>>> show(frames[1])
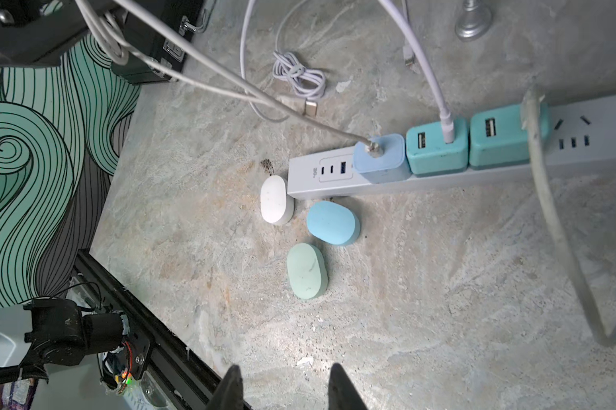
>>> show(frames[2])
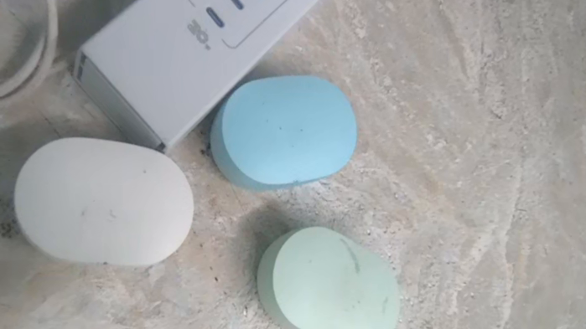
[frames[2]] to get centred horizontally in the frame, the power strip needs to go right.
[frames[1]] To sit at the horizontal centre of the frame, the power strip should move left.
